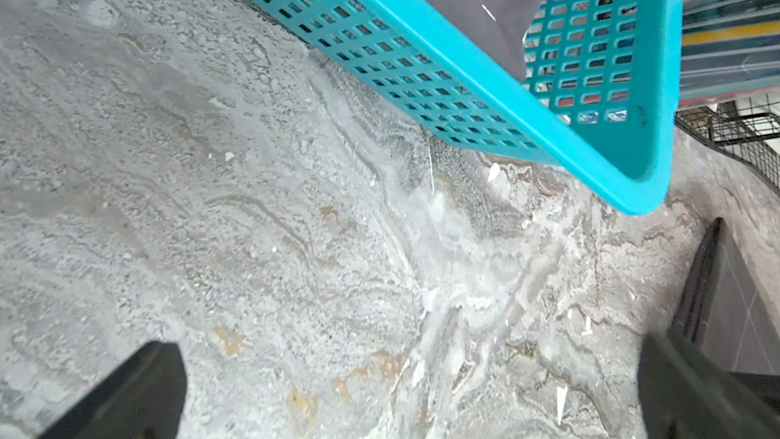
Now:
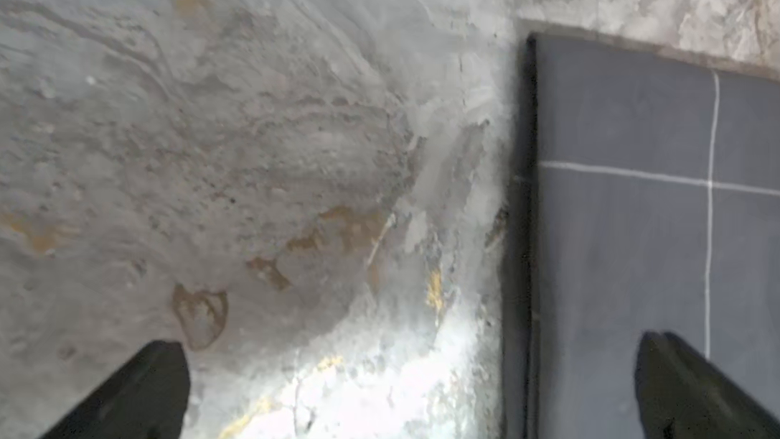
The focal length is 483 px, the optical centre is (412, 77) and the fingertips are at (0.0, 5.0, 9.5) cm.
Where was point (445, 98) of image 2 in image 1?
[442, 288]
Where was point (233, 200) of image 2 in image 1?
[330, 337]
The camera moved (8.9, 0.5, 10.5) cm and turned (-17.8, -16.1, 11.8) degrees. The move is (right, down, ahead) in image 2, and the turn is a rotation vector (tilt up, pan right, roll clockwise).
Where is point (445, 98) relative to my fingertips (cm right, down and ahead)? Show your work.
Same point in image 1: (442, 288)
Lens distortion: small
With the camera's turn undone = (442, 288) rotated by (17.8, 16.1, -11.8) degrees = (604, 110)
Disparity in x = 604 - 445 = 159 px
Pixels from centre = 604 - 412 = 192 px
Depth = (focal length * move right - pixels from centre * move ahead) / disparity = (483 * 8.9 - 192 * 10.5) / 159 = (4298.7 - 2016) / 159 = 2282.7 / 159 = 14.4 cm
Right of the camera = (x - centre x) * depth / focal length = (445 - 412) * 14.4 / 483 = 1.0 cm
Down from the camera = (y - centre y) * depth / focal length = (98 - 77) * 14.4 / 483 = 0.6 cm
Offset = (right, down, depth) - fingertips = (1.0, 0.6, 14.4) - (0.0, 5.0, 9.5) = (1.0, -4.4, 4.9) cm
Between the fingers? no
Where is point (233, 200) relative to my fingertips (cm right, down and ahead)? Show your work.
Same point in image 1: (330, 337)
Lens distortion: small
With the camera's turn undone = (330, 337) rotated by (17.8, 16.1, -11.8) degrees = (503, 164)
Disparity in x = 503 - 233 = 270 px
Pixels from centre = 503 - 412 = 91 px
Depth = (focal length * move right - pixels from centre * move ahead) / disparity = (483 * 8.9 - 91 * 10.5) / 270 = (4298.7 - 955.5) / 270 = 3343.2 / 270 = 12.4 cm
Right of the camera ≈ -4.6 cm
Down from the camera ≈ 3.0 cm
Offset = (right, down, depth) - fingertips = (-4.6, 3.0, 12.4) - (0.0, 5.0, 9.5) = (-4.6, -2.0, 2.9) cm
Between the fingers? no
